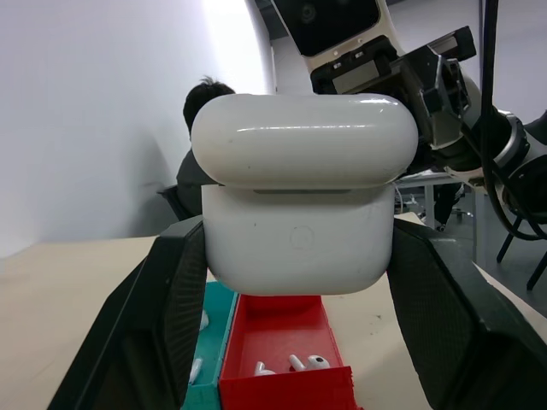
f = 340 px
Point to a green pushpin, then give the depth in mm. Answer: I can't tell, because I don't see any green pushpin.
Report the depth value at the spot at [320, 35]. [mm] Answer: 164 millimeters
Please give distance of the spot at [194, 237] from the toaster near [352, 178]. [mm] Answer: I can't answer that: there isn't a toaster in the photo.
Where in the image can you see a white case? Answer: [299, 201]
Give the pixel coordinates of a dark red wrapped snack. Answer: The camera can't see the dark red wrapped snack from here.
